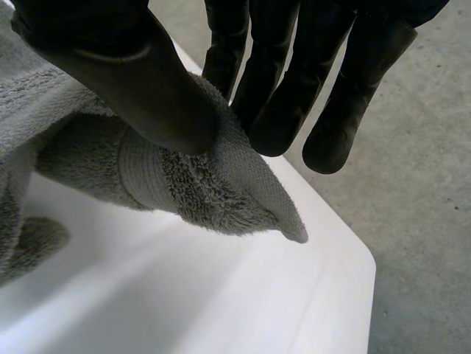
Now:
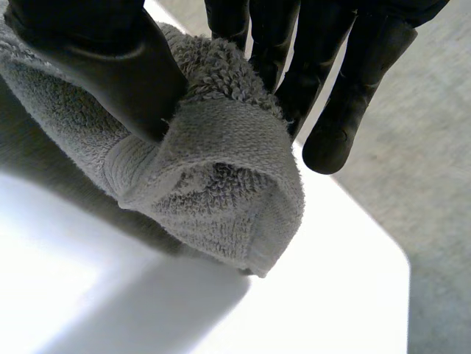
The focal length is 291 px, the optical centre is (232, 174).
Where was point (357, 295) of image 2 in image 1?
[321, 291]
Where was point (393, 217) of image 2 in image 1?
[361, 218]
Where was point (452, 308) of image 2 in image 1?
[415, 306]
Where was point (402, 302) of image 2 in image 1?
[366, 299]
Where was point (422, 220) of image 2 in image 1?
[387, 220]
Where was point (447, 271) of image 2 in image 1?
[411, 271]
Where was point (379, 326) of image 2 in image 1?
[341, 321]
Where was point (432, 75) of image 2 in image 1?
[396, 81]
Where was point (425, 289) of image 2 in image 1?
[390, 288]
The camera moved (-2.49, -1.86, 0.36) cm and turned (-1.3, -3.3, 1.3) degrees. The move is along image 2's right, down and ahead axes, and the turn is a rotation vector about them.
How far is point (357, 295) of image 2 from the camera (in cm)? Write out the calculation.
Same point in image 1: (321, 291)
Lens distortion: small
With the camera's turn undone = (321, 291) rotated by (1.3, 3.3, -1.3) degrees = (341, 283)
Parallax in x = 341 - 357 = -16 px
Pixels from centre = 341 - 232 = 109 px
Depth = (focal length * move right - pixels from centre * move ahead) / parallax = (291 * (-2.49) - 109 * 0.36) / (-16) = (-724.59 - 39.24) / (-16) = -763.83 / (-16) = 47.7 cm
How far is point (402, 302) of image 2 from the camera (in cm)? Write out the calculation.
Same point in image 1: (366, 299)
Lens distortion: small
With the camera's turn undone = (366, 299) rotated by (1.3, 3.3, -1.3) degrees = (388, 291)
Parallax in x = 388 - 402 = -14 px
Pixels from centre = 388 - 232 = 156 px
Depth = (focal length * move right - pixels from centre * move ahead) / parallax = (291 * (-2.49) - 156 * 0.36) / (-14) = (-724.59 - 56.16) / (-14) = -780.75 / (-14) = 55.8 cm
